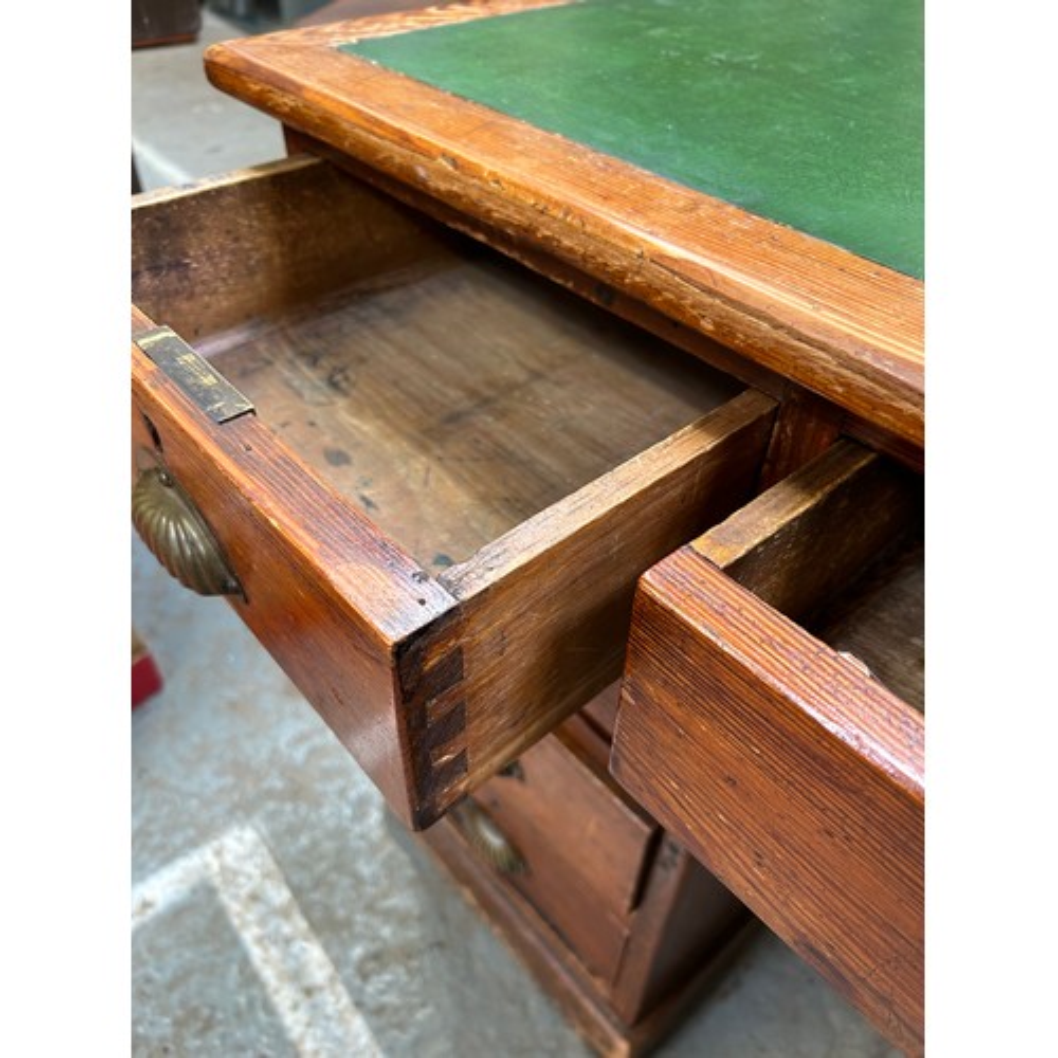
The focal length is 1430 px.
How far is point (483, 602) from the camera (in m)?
0.597
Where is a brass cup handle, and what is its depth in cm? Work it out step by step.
Position in the image: (180, 534)
Edges: (140, 472), (221, 593)
Size in the image = √((221 − 140)² + (593 − 472)²) = 146 px
Actual size ≈ 7.2 cm
Distance from the camera = focal length × actual size ÷ size in the image = 1430 × 7.2 ÷ 146 = 70.5 cm
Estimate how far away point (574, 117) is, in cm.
78.2
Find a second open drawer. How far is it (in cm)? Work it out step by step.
Position in the image: (413, 462)
Edges: (134, 214), (623, 652)
Size in the image = √((623 − 134)² + (652 − 214)²) = 656 px
Actual size ≈ 35.5 cm
Distance from the camera = focal length × actual size ÷ size in the image = 1430 × 35.5 ÷ 656 = 77.4 cm
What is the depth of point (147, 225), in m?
0.816
